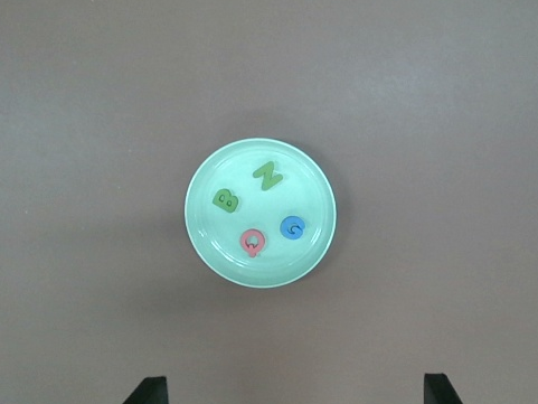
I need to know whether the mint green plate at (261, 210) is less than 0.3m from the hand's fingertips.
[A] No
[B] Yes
A
